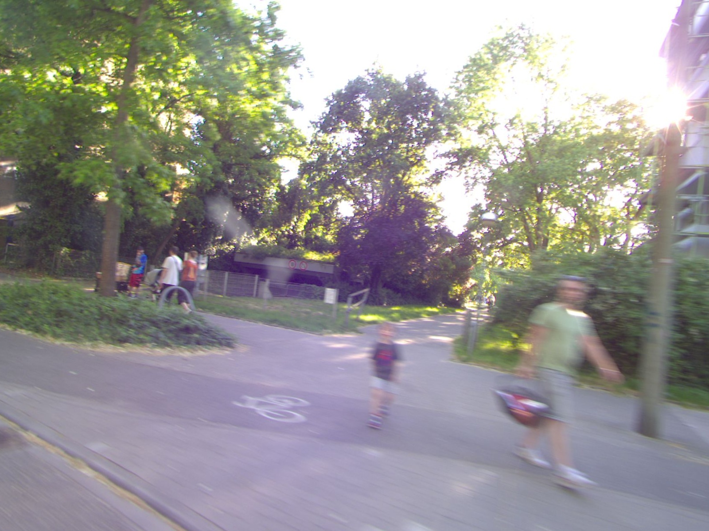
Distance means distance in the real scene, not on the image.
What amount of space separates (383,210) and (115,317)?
76.7 ft

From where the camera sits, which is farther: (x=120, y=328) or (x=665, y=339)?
(x=120, y=328)

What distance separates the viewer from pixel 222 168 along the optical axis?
22414 millimetres

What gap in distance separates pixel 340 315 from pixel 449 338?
3695 millimetres

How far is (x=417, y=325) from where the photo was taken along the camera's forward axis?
58.9 feet

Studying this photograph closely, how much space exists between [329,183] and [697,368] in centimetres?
1958

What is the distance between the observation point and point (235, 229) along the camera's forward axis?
2903cm

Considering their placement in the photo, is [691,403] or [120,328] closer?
[120,328]

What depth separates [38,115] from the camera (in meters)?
7.80

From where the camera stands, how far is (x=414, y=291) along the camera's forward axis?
1452 inches

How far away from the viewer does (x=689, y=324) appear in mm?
9567

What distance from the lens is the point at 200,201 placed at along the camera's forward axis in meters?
24.3

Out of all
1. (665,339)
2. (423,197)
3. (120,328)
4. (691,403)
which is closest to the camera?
(665,339)

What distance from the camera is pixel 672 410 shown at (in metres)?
7.90

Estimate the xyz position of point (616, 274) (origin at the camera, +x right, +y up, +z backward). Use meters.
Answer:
(6.14, -0.20, -10.67)

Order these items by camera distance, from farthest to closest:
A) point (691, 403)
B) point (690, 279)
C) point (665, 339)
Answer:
point (690, 279) → point (691, 403) → point (665, 339)

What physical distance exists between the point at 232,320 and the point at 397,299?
70.1 ft

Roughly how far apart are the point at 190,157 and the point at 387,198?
11.4 m

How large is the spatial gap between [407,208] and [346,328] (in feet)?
39.4

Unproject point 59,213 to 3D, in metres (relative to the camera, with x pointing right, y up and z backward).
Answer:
(-12.21, 2.05, -17.51)

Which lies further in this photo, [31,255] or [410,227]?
[410,227]

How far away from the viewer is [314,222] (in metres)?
40.8

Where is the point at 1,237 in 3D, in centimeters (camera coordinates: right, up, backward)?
(-1750, 132, -2077)
